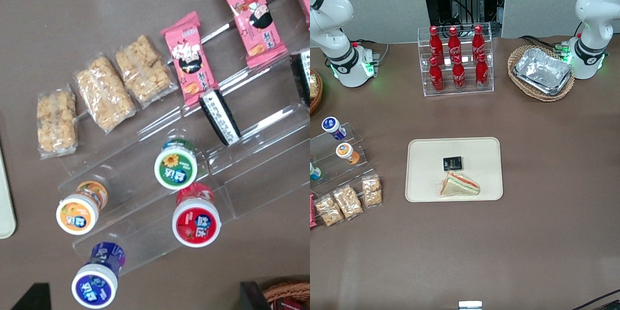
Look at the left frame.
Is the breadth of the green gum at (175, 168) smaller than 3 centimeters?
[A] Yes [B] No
[B]
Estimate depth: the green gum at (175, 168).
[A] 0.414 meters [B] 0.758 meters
[A]
